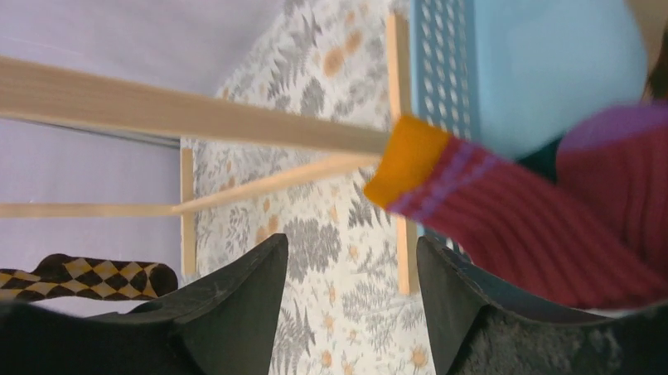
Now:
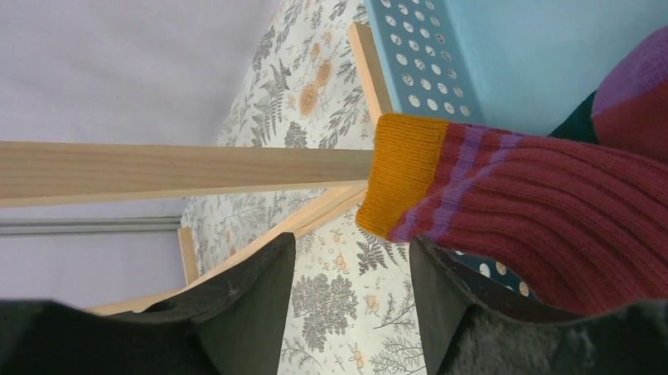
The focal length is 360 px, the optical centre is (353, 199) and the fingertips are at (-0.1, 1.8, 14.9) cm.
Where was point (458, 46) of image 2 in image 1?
[476, 59]
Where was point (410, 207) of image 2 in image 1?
[407, 191]
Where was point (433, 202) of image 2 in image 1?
[425, 192]
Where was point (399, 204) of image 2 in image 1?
[399, 186]
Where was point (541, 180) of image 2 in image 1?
[502, 199]
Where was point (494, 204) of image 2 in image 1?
[466, 207]
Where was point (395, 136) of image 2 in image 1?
[408, 134]
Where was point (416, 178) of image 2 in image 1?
[416, 171]
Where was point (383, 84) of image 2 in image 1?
[408, 83]
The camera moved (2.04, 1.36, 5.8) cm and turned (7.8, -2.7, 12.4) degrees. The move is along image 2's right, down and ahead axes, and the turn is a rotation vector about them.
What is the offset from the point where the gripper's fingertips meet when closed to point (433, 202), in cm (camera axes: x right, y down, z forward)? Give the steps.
In image 1: (425, 192)
Lens distortion: small
With the camera's turn undone = (425, 192) rotated by (-7.8, 2.7, -12.4) degrees = (445, 224)
Disparity in y = 224 - 202 = 22 px
Pixels from centre = 224 - 199 = 25 px
Depth = (focal length * move down - pixels from centre * move ahead) / disparity = (360 * 1.36 - 25 * 5.8) / 22 = (489.6 - 145) / 22 = 344.6 / 22 = 15.7 cm
Right of the camera = (x - centre x) * depth / focal length = (433 - 353) * 15.7 / 360 = 3.5 cm
Down from the camera = (y - centre y) * depth / focal length = (202 - 199) * 15.7 / 360 = 0.1 cm
Offset = (right, down, depth) - fingertips = (3.5, 0.1, 15.7) - (-0.1, 1.8, 14.9) = (3.6, -1.7, 0.8) cm
Between the fingers? no
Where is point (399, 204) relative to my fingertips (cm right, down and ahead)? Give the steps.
In image 1: (399, 186)
Lens distortion: small
With the camera's turn undone = (399, 186) rotated by (-7.8, 2.7, -12.4) degrees = (418, 223)
Disparity in x = 418 - 399 = 19 px
Pixels from centre = 418 - 353 = 65 px
Depth = (focal length * move right - pixels from centre * move ahead) / disparity = (360 * 2.04 - 65 * 5.8) / 19 = (734.4 - 377) / 19 = 357.4 / 19 = 18.8 cm
Right of the camera = (x - centre x) * depth / focal length = (399 - 353) * 18.8 / 360 = 2.4 cm
Down from the camera = (y - centre y) * depth / focal length = (204 - 199) * 18.8 / 360 = 0.3 cm
Offset = (right, down, depth) - fingertips = (2.4, 0.3, 18.8) - (-0.1, 1.8, 14.9) = (2.5, -1.5, 3.9) cm
Between the fingers? no
